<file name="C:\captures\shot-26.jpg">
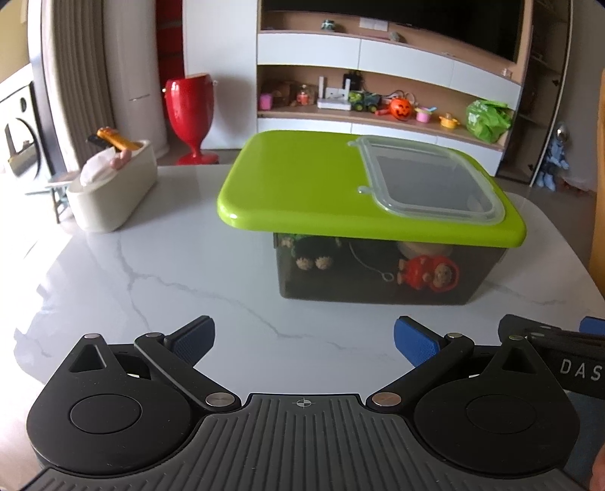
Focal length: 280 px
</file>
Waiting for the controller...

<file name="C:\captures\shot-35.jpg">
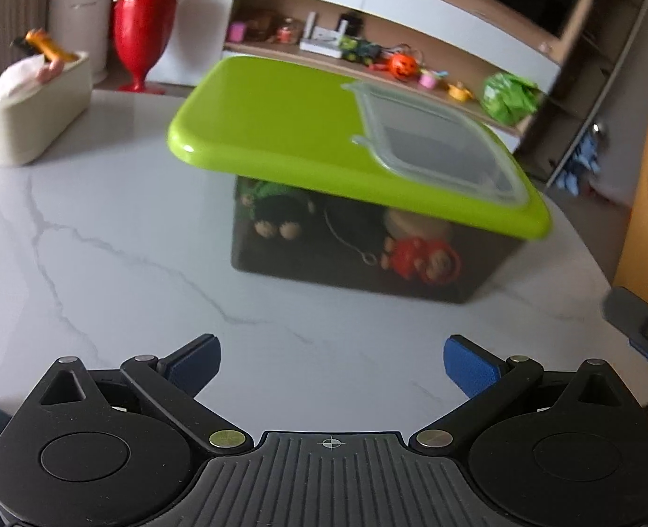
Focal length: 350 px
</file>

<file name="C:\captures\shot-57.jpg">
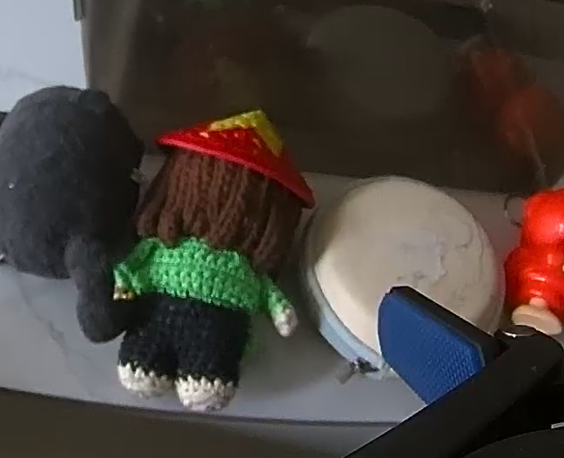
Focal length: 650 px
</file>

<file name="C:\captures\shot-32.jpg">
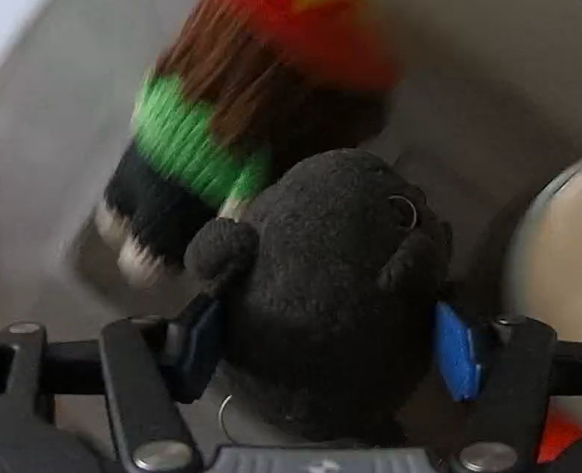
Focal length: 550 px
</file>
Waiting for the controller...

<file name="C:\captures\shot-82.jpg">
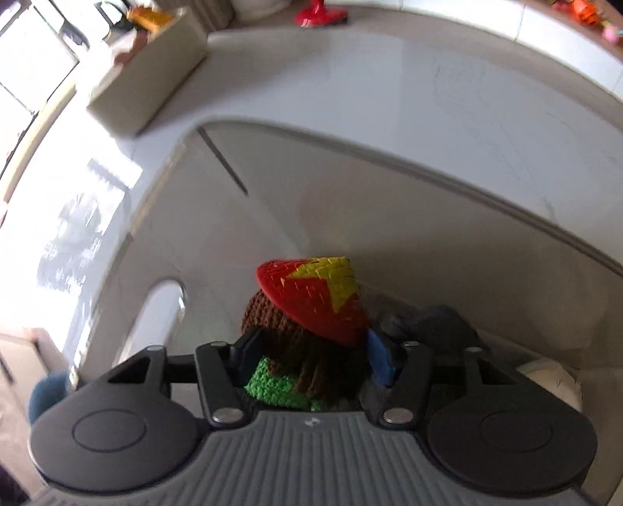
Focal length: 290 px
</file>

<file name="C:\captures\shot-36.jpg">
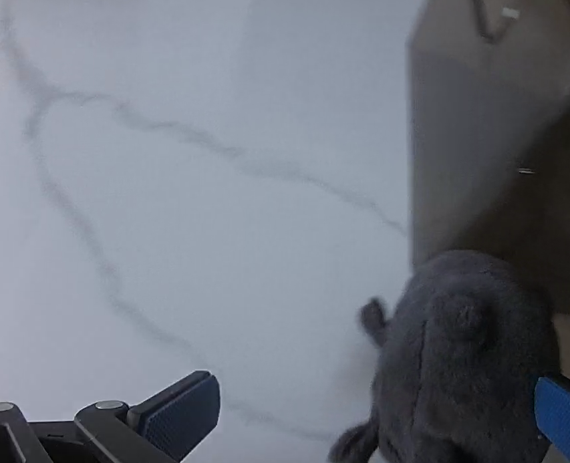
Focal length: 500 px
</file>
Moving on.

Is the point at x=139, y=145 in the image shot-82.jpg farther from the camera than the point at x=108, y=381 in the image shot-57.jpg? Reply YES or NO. YES.
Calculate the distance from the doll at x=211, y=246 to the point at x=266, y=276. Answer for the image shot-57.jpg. 29 mm.
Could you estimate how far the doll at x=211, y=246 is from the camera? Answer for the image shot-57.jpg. 259 mm.
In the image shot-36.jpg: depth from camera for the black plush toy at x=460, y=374 127 mm.
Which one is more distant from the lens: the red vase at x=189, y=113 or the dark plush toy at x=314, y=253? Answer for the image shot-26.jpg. The red vase.
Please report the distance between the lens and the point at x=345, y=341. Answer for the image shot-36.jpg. 201 mm.
